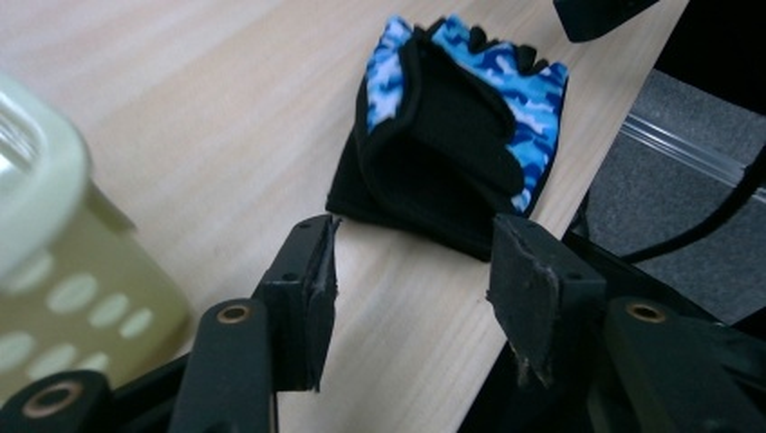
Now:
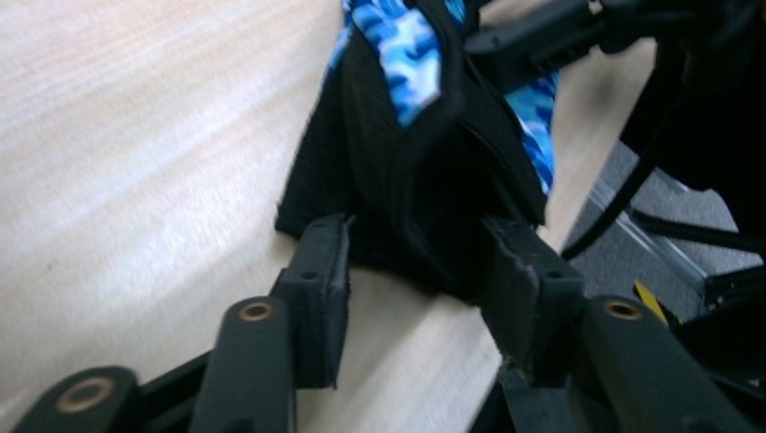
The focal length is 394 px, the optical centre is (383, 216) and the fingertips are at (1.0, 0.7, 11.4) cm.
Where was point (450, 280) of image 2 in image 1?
[466, 242]
